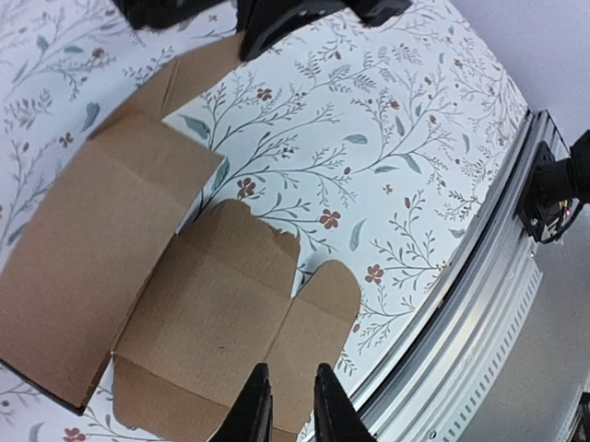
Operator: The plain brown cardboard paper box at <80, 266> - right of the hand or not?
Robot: No.
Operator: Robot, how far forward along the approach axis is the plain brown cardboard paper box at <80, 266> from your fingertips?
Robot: 1.1 inches from the fingertips.
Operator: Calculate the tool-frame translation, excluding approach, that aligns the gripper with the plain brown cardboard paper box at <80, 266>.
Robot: Move the gripper 3.5 inches left and 0.9 inches up.
